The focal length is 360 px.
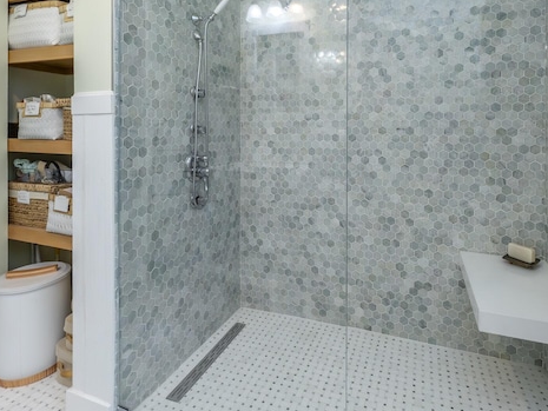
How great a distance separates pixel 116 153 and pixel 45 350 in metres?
1.09

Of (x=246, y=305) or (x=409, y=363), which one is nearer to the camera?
(x=409, y=363)

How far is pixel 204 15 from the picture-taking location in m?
1.79

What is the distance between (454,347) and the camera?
6.59 feet

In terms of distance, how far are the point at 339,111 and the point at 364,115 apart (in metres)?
0.22

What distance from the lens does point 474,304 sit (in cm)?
141

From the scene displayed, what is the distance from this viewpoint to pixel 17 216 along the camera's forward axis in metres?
1.94

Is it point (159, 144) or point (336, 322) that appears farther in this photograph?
point (336, 322)

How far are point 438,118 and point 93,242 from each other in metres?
1.82

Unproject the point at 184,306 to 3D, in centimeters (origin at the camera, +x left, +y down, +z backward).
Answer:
(45, 51, -185)

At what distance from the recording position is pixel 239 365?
1.86 meters

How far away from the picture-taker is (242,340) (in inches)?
80.8

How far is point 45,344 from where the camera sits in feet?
5.89

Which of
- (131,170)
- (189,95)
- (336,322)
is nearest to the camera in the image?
(131,170)

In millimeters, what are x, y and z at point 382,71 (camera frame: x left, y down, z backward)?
(-624, -773, -2004)

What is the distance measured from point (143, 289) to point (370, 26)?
1.84m

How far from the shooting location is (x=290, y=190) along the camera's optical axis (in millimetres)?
2105

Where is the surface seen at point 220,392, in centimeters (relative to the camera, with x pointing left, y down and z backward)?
(24, 85, -168)

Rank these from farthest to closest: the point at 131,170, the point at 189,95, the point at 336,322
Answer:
1. the point at 336,322
2. the point at 189,95
3. the point at 131,170

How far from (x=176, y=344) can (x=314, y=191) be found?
3.55ft

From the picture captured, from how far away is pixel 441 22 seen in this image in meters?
1.86

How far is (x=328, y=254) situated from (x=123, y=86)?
4.61 ft

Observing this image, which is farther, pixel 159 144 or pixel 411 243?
pixel 411 243
